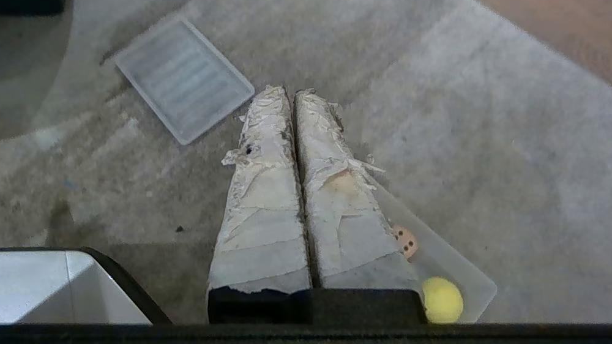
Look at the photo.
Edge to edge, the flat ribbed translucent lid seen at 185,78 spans 18.5 centimetres.
